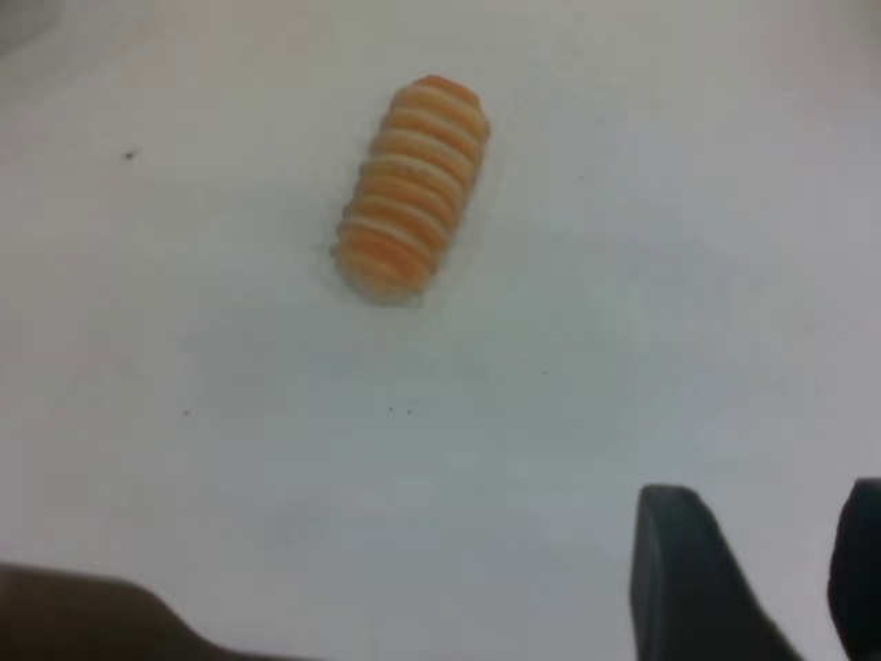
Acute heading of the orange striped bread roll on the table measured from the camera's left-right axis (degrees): 71 deg
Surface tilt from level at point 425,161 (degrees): 9 deg
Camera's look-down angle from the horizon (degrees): 64 deg
